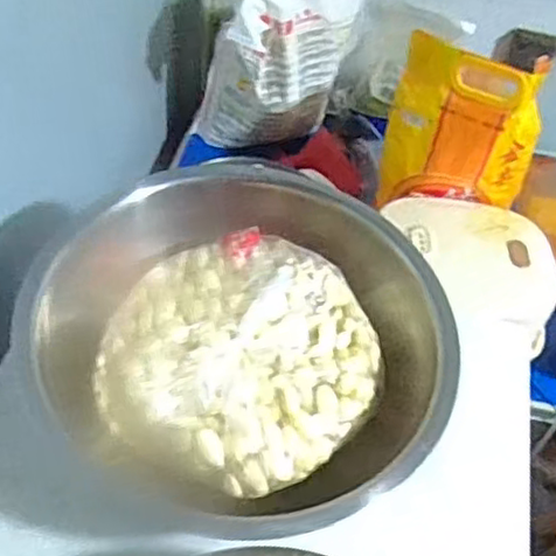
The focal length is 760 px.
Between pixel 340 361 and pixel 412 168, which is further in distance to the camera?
pixel 412 168

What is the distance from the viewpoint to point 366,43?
1.411 metres

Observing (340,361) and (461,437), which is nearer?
(340,361)

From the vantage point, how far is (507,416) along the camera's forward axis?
79.0cm

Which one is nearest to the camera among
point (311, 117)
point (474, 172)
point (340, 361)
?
point (340, 361)

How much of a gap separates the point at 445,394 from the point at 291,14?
75.3 cm

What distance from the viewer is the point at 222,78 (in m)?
1.315

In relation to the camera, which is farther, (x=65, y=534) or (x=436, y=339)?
(x=436, y=339)

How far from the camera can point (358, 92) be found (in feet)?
4.799

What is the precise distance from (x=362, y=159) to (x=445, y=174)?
11.49 inches

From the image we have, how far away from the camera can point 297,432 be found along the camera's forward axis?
0.650 meters

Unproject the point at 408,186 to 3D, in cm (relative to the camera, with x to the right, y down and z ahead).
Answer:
(19.1, -13.5, 111.3)

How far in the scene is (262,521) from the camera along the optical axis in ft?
2.081

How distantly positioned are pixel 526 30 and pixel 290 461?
104.5cm

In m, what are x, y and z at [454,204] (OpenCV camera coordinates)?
(0.257, -0.106, 1.106)

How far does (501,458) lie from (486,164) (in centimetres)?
45.5

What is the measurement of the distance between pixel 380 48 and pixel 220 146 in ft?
1.161

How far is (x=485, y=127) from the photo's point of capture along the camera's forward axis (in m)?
1.023

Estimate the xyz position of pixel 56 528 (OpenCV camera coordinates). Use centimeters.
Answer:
(-18.5, 21.0, 64.4)

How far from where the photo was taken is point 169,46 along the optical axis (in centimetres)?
136.4

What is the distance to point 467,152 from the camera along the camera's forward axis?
1.057 metres

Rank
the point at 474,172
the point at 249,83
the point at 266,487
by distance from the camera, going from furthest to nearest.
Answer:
1. the point at 249,83
2. the point at 474,172
3. the point at 266,487

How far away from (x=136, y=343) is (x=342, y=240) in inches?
12.02
